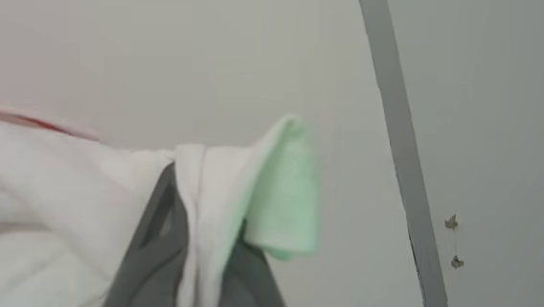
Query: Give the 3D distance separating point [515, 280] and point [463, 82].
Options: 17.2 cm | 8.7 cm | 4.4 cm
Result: 17.2 cm
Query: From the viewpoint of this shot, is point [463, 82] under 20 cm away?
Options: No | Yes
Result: No
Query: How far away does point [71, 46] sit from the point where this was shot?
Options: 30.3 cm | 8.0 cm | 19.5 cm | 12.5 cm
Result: 30.3 cm
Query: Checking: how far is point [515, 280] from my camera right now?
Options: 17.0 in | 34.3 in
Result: 17.0 in
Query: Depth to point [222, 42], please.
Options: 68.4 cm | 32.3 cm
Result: 32.3 cm
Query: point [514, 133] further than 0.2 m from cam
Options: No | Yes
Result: Yes
